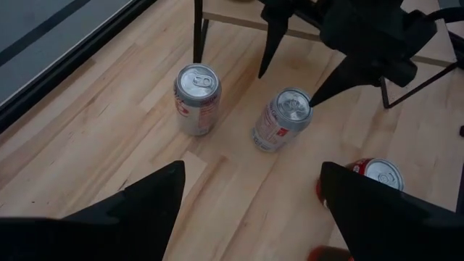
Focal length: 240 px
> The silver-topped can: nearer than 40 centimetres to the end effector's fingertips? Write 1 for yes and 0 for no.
1
